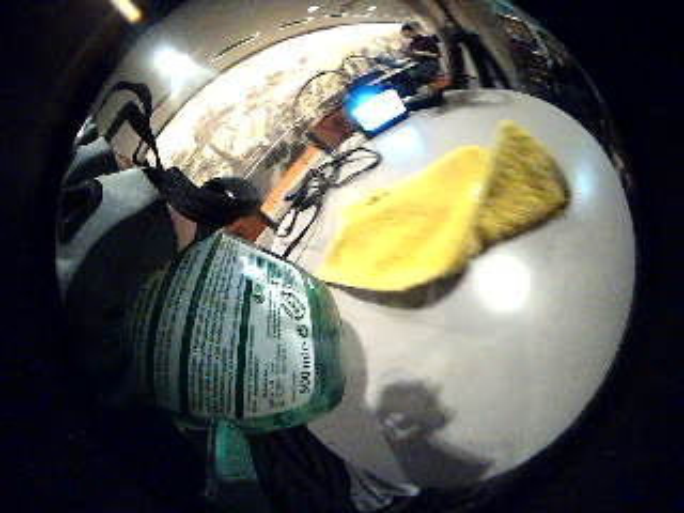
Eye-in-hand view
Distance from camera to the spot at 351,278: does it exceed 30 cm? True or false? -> False.
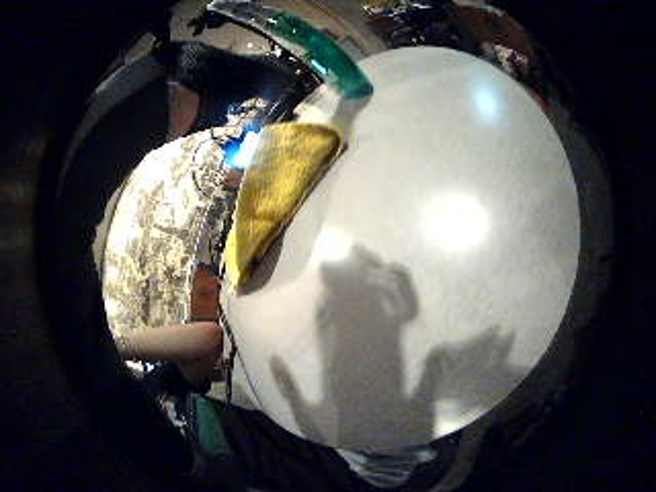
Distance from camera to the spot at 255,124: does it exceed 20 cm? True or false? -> True.
